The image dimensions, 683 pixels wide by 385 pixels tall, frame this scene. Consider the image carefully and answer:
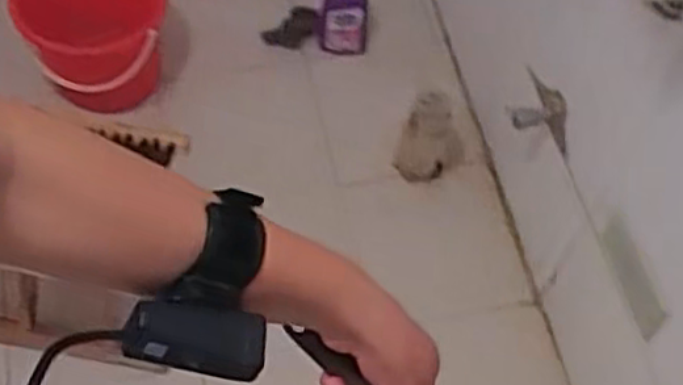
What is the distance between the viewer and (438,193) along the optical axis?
1.573 metres

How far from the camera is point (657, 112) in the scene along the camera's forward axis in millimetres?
1237

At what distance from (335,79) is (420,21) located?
23.6 centimetres

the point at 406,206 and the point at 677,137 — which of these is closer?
the point at 677,137

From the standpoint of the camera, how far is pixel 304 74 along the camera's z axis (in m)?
1.642

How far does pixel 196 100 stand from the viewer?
1.689 m

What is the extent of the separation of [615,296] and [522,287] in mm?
189

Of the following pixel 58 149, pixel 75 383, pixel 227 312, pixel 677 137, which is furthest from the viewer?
pixel 75 383

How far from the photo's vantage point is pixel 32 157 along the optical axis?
1.382 ft

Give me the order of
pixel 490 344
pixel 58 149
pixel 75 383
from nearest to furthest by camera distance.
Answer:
1. pixel 58 149
2. pixel 75 383
3. pixel 490 344

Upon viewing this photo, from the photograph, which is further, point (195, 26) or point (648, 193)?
point (195, 26)

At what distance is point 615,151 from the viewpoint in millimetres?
1321

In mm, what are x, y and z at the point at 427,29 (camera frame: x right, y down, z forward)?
(167, -312, 1747)

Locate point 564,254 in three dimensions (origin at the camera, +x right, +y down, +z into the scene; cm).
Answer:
(36.1, 10.0, 143.5)

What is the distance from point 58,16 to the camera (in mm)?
1350

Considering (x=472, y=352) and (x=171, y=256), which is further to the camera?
(x=472, y=352)

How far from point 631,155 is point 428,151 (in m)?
0.373

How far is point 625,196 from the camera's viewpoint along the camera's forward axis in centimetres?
130.3

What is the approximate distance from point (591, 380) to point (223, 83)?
2.771 feet

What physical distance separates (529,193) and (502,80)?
31.0 centimetres

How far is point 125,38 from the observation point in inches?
52.74

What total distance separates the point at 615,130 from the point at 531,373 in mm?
440

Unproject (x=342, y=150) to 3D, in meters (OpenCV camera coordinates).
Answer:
(0.002, -0.074, 1.627)
